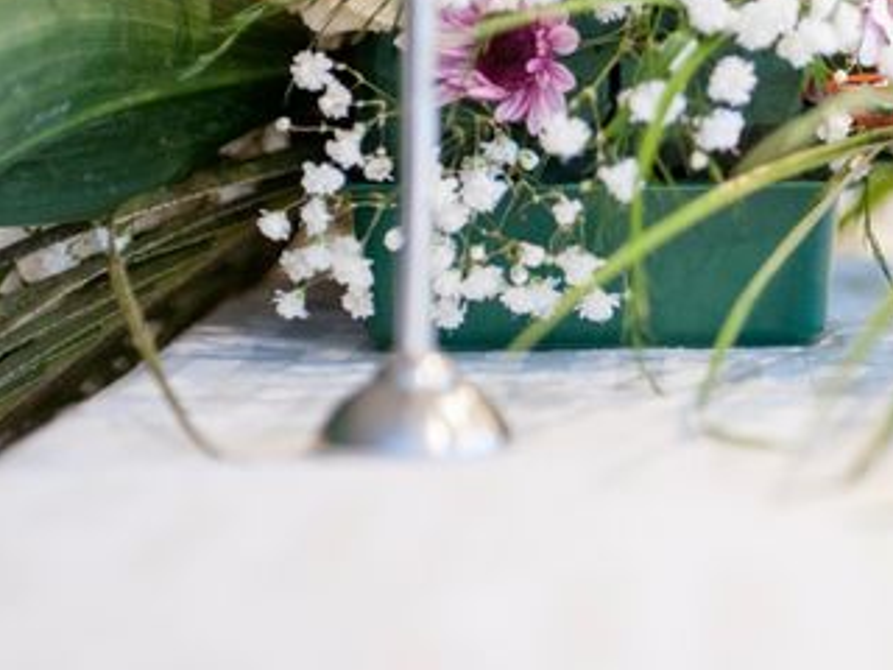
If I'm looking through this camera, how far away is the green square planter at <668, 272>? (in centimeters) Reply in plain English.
Measured from the camera, the green square planter at <668, 272> is 85.9cm away.
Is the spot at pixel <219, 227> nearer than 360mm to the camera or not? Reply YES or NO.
NO
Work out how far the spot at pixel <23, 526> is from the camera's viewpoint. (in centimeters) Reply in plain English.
Relative to the camera, the spot at pixel <23, 526> sits at a depth of 68.3cm.
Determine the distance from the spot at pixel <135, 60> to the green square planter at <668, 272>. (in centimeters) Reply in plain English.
The straight-line distance between the spot at pixel <135, 60> and the green square planter at <668, 272> is 16.3cm.
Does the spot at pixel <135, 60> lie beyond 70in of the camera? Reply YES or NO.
NO
